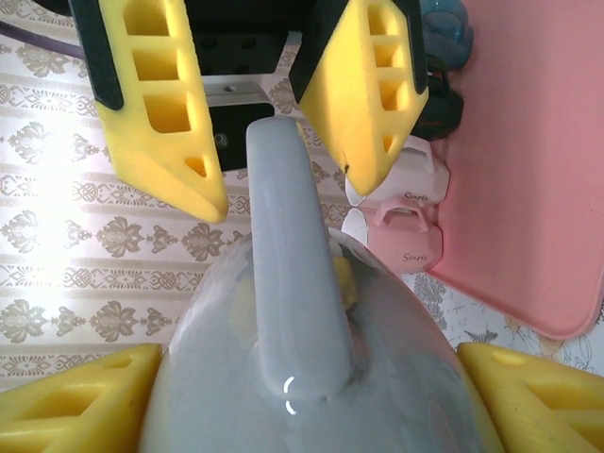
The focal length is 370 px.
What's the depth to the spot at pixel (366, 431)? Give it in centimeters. 5.0 cm
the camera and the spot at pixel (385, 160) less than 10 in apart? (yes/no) yes
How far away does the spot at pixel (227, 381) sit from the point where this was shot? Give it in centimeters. 5.8 cm
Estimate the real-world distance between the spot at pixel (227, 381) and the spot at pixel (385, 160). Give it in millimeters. 84 mm
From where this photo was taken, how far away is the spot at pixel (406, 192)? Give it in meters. 0.428 m
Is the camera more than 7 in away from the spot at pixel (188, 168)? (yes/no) no
